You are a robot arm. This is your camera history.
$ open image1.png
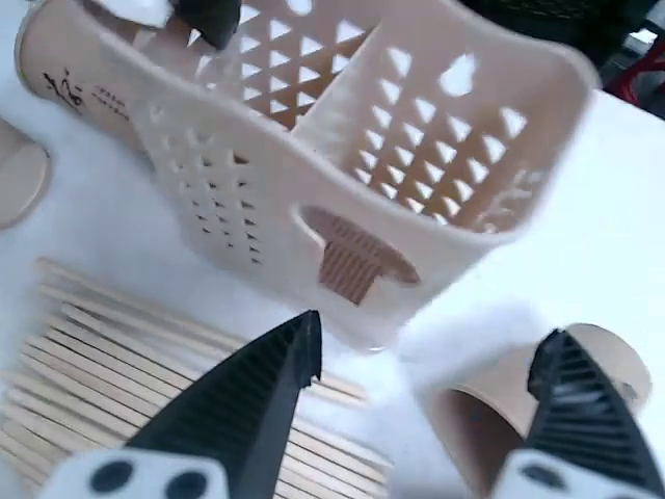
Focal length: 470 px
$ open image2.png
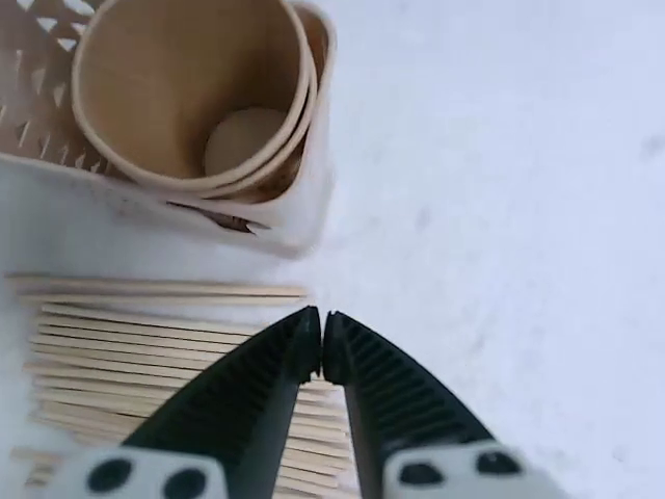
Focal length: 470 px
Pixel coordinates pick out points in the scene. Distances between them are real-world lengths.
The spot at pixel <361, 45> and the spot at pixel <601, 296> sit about 226 mm from each other.
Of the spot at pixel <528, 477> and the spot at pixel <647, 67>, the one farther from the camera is the spot at pixel <647, 67>.
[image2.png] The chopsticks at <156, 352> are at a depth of 294 mm.
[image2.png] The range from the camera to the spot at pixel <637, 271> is 302 mm.
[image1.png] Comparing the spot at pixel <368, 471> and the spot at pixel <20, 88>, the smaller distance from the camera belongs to the spot at pixel <368, 471>.
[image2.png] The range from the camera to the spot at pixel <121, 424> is 289 mm.
